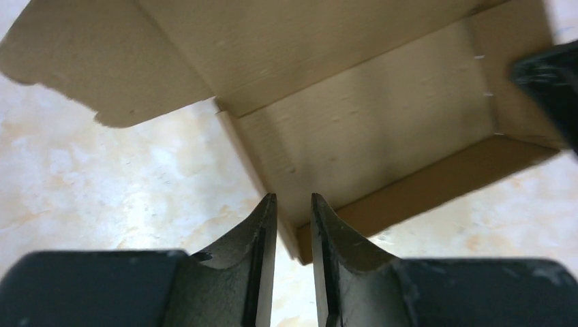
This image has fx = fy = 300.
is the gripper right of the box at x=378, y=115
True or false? false
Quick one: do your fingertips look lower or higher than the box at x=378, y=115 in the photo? lower
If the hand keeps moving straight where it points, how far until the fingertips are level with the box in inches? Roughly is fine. 3 inches
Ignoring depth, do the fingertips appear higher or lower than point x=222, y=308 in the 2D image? higher
